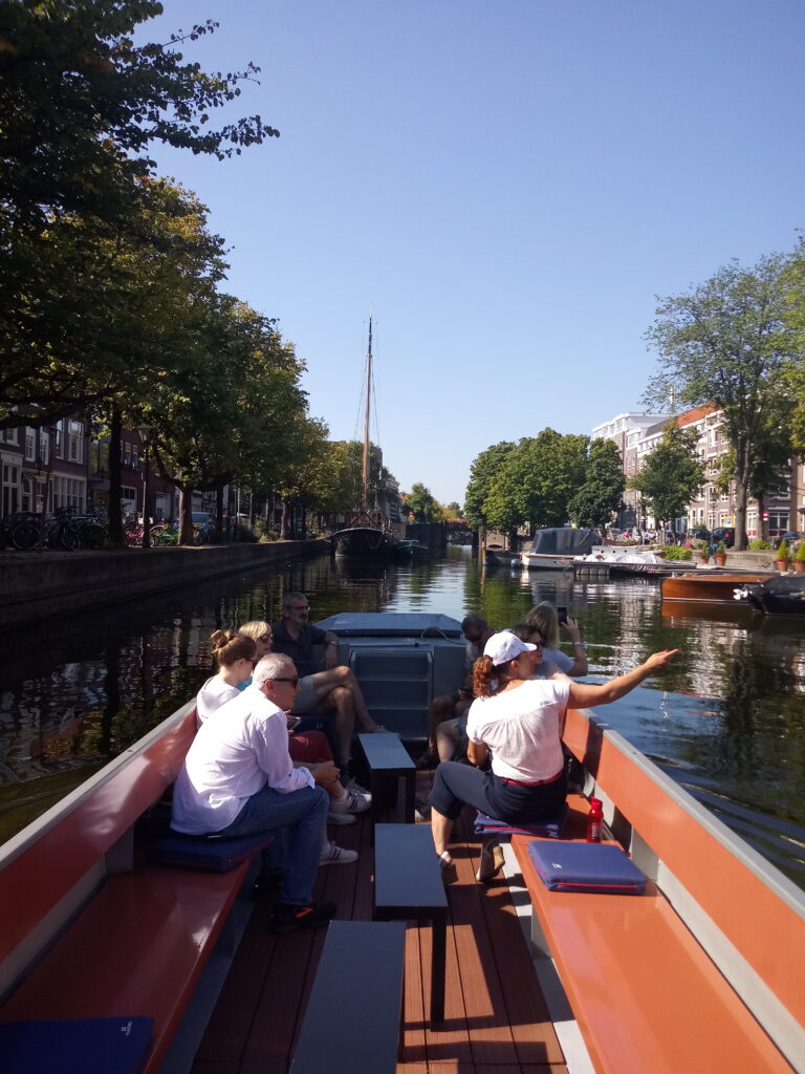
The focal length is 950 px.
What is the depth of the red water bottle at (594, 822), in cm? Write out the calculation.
Edges: (596, 797), (594, 843)
Real size ~ 22.4 cm
Size in pixels = sqrt((596 - 594)**2 + (843 - 797)**2) = 46 px
Distance from the camera = focal length * real size / size in pixels = 950 * 22.4 / 46 = 462.6 cm
